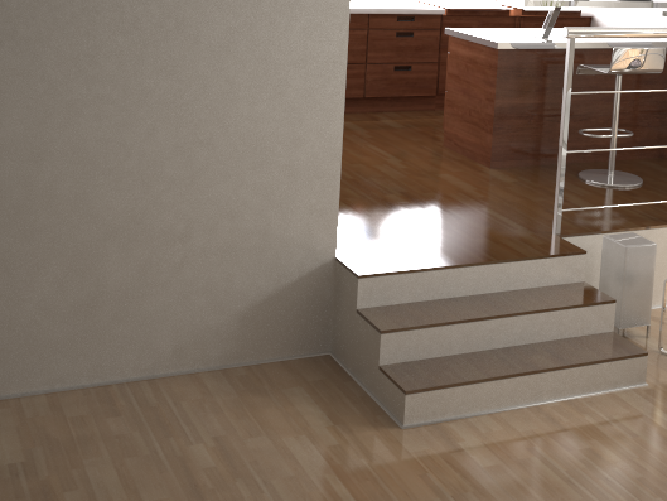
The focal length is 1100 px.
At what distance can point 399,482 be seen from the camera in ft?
13.9

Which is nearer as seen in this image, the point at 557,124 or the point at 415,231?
the point at 415,231

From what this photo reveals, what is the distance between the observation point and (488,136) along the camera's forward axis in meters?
6.83

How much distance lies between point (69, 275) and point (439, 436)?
161 centimetres

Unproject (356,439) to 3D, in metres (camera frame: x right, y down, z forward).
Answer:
(0.09, 0.71, 4.52)

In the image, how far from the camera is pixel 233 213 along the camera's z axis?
4870 mm

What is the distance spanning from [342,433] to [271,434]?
0.90ft

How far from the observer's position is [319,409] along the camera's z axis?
4.75 m

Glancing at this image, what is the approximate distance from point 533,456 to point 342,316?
110cm

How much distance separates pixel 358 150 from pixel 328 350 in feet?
7.08

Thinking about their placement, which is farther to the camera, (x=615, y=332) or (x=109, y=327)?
(x=615, y=332)

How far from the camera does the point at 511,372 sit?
188 inches

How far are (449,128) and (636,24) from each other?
82.8 inches

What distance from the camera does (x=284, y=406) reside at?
4757 millimetres

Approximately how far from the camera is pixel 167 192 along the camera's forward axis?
15.5 ft

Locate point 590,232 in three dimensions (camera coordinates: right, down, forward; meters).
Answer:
(1.31, -0.09, 5.67)

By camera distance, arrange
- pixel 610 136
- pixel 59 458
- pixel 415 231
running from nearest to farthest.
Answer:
1. pixel 59 458
2. pixel 415 231
3. pixel 610 136

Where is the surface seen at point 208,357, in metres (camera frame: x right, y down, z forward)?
(-0.54, 0.45, 5.04)

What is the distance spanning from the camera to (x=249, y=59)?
467 centimetres

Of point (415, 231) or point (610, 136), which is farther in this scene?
point (610, 136)

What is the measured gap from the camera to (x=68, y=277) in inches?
184

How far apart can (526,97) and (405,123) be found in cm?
141

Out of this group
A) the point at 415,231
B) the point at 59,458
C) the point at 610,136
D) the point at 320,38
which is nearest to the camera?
the point at 59,458
